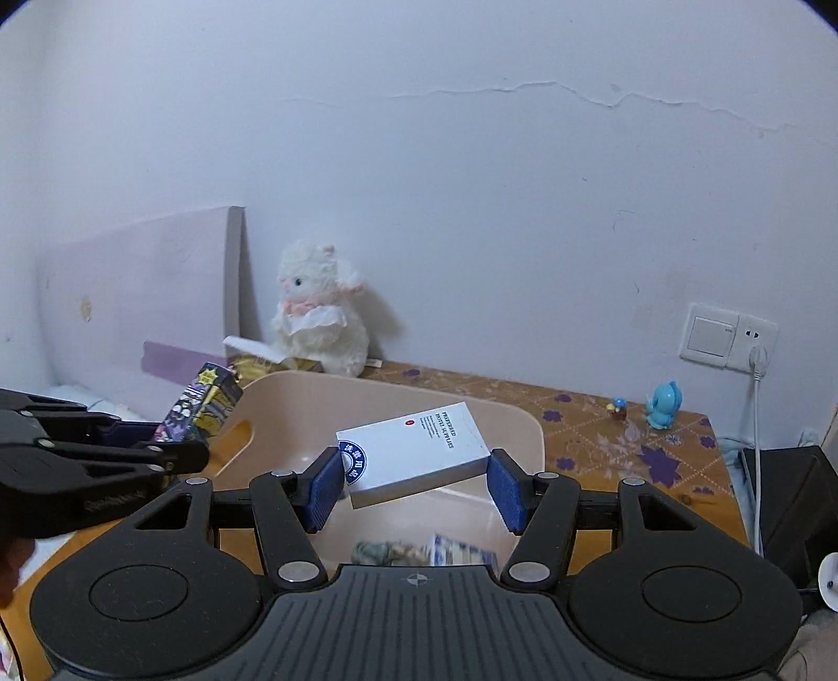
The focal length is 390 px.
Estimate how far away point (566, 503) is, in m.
0.082
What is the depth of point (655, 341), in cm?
52.1
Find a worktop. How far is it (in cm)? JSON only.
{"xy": [602, 440], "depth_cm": 49.1}
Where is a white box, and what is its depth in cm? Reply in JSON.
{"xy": [413, 453], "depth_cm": 14.3}
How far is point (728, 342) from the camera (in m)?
0.465
